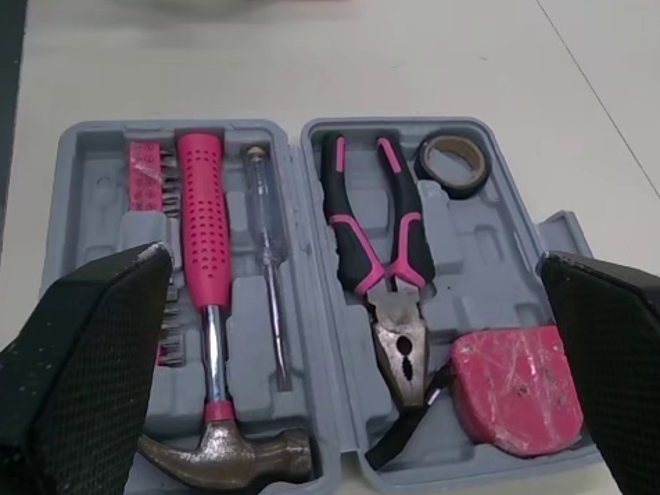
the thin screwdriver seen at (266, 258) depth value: 268 millimeters
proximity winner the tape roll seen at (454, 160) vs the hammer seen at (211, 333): the hammer
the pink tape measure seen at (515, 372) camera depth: 251 millimeters
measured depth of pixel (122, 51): 343 millimeters
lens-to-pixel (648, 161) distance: 371 millimeters
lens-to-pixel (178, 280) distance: 258 millimeters
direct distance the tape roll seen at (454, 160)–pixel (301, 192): 102 millimeters
